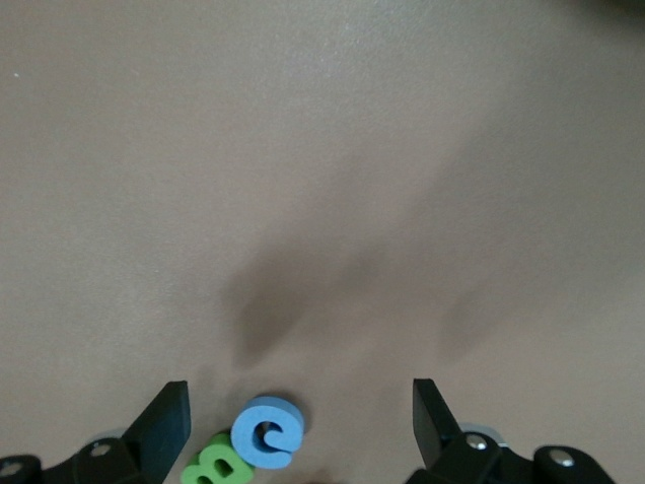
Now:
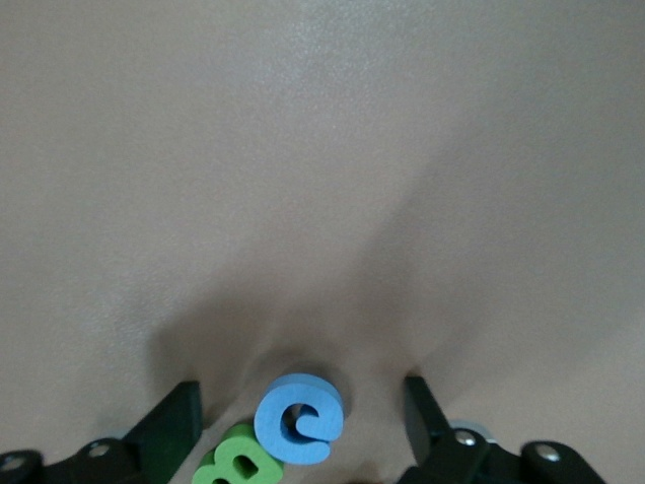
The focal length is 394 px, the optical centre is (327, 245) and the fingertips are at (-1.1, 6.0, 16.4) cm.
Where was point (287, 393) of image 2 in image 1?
[258, 412]
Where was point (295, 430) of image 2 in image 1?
[264, 442]
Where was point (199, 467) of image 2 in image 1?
[186, 466]
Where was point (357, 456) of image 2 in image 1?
[314, 463]
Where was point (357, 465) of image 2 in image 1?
[314, 470]
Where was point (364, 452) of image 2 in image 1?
[320, 460]
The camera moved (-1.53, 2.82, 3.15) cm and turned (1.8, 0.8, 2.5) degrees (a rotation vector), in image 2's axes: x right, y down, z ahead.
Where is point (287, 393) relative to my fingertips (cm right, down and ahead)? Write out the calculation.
In image 1: (258, 412)
Lens distortion: small
Without the rotation = (258, 412) rotated by (-1.8, -0.8, -2.5) degrees = (259, 430)
Parallax in y = 430 − 393 = 37 px
Pixels from centre = 430 − 245 = 185 px
Depth = (focal length × move down − pixels from centre × move ahead) / parallax = (394 × 2.82 − 185 × 3.15) / 37 = (1111.08 − 582.75) / 37 = 528.33 / 37 = 14.3 cm
Right of the camera = (x − centre x) × depth / focal length = (287 − 327) × 14.3 / 394 = -1.5 cm
Down from the camera = (y − centre y) × depth / focal length = (393 − 245) × 14.3 / 394 = 5.4 cm
Offset = (right, down, depth) − fingertips = (-1.5, 5.4, 14.3) − (-1.1, 6.0, 16.4) = (-0.4, -0.6, -2.1) cm
Would closing now pinch that exact spot? yes
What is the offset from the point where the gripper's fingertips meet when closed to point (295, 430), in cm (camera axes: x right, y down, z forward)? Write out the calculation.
In image 1: (264, 442)
Lens distortion: small
Without the rotation = (264, 442) rotated by (-1.8, -0.8, -2.5) degrees = (266, 461)
Parallax in y = 461 − 430 = 31 px
Pixels from centre = 461 − 245 = 216 px
Depth = (focal length × move down − pixels from centre × move ahead) / parallax = (394 × 2.82 − 216 × 3.15) / 31 = (1111.08 − 680.4) / 31 = 430.68 / 31 = 13.9 cm
Right of the camera = (x − centre x) × depth / focal length = (295 − 327) × 13.9 / 394 = -1.1 cm
Down from the camera = (y − centre y) × depth / focal length = (430 − 245) × 13.9 / 394 = 6.5 cm
Offset = (right, down, depth) − fingertips = (-1.1, 6.5, 13.9) − (-1.1, 6.0, 16.4) = (0.0, 0.5, -2.5) cm
Would closing now pinch that exact spot? maybe
